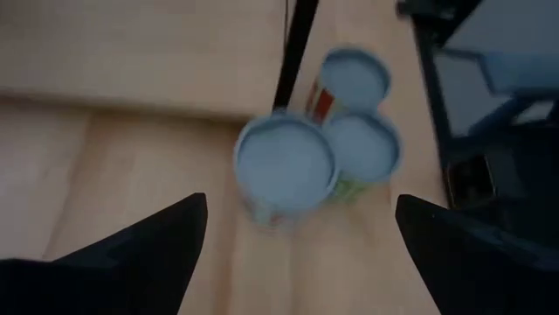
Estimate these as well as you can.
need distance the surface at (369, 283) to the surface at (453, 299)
17.0 centimeters
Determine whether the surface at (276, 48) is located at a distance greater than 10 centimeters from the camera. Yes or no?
yes
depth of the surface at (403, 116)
30.4 centimeters
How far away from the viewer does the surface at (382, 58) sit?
33.3 centimeters
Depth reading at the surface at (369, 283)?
23.4 centimeters
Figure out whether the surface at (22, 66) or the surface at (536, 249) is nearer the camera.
the surface at (536, 249)
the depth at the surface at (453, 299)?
7.8 centimeters
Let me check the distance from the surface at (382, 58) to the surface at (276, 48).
14.7 centimeters
